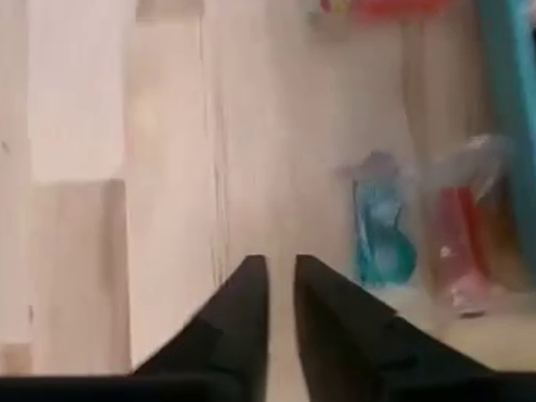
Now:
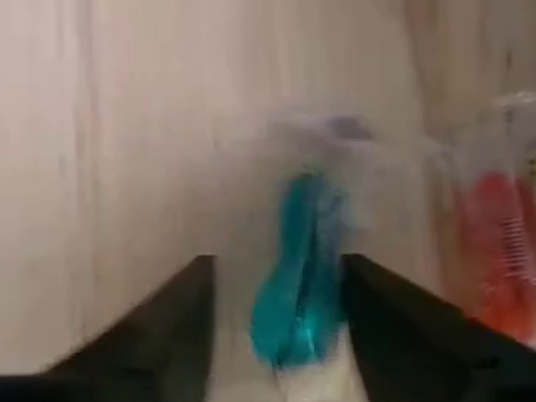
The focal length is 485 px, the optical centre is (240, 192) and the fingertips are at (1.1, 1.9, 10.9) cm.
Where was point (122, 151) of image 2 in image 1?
[241, 181]
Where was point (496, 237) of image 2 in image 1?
[451, 226]
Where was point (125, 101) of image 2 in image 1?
[242, 152]
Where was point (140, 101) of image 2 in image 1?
[251, 153]
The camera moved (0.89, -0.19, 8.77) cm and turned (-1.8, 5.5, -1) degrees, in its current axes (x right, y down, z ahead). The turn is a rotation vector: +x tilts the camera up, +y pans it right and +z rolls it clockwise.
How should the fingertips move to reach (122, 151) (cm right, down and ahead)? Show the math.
Same point in image 1: (241, 181)
Lens distortion: small
With the camera's turn undone = (241, 181) rotated by (1.8, -5.5, 1) degrees = (195, 165)
Disparity in x = 195 − 122 = 73 px
Pixels from centre = 195 − 240 = -45 px
Depth = (focal length × move right − pixels from centre × move ahead) ÷ disparity = (485 × 0.89 − (-45) × 8.77) ÷ 73 = (431.65 − (-394.65)) ÷ 73 = 826.3 ÷ 73 = 11.3 cm
Right of the camera = (x − centre x) × depth ÷ focal length = (122 − 240) × 11.3 ÷ 485 = -2.7 cm
Down from the camera = (y − centre y) × depth ÷ focal length = (151 − 192) × 11.3 ÷ 485 = -1.0 cm
From the fingertips = (right, down, depth) − fingertips = (-2.7, -1.0, 11.3) − (1.1, 1.9, 10.9) = (-3.8, -2.9, 0.4) cm
Between the fingers? no
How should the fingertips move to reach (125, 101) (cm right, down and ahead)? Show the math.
Same point in image 1: (242, 152)
Lens distortion: small
With the camera's turn undone = (242, 152) rotated by (1.8, -5.5, 1) degrees = (196, 136)
Disparity in x = 196 − 125 = 71 px
Pixels from centre = 196 − 240 = -44 px
Depth = (focal length × move right − pixels from centre × move ahead) ÷ disparity = (485 × 0.89 − (-44) × 8.77) ÷ 71 = (431.65 − (-385.88)) ÷ 71 = 817.53 ÷ 71 = 11.5 cm
Right of the camera = (x − centre x) × depth ÷ focal length = (125 − 240) × 11.5 ÷ 485 = -2.7 cm
Down from the camera = (y − centre y) × depth ÷ focal length = (101 − 192) × 11.5 ÷ 485 = -2.2 cm
From the fingertips = (right, down, depth) − fingertips = (-2.7, -2.2, 11.5) − (1.1, 1.9, 10.9) = (-3.8, -4.1, 0.6) cm
Between the fingers? no
